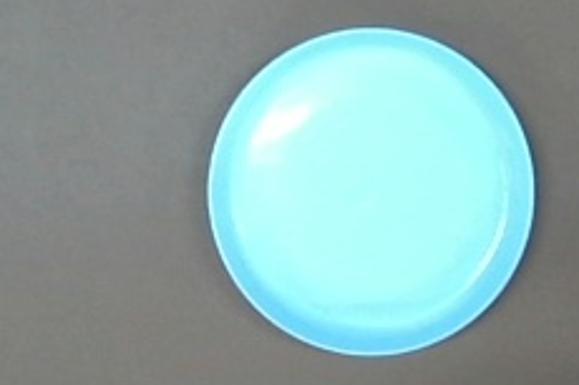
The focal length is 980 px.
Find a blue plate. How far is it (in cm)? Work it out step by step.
Pixel: (368, 162)
Edge pixels: (371, 28), (371, 353)
Apparent span = 353 − 28 = 325 px
Physical span ≈ 18.6 cm
Depth = focal length × physical span ÷ apparent span = 980 × 18.6 ÷ 325 = 56.1 cm
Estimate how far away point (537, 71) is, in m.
0.56
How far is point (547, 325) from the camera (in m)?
0.58
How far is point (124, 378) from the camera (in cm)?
59.6
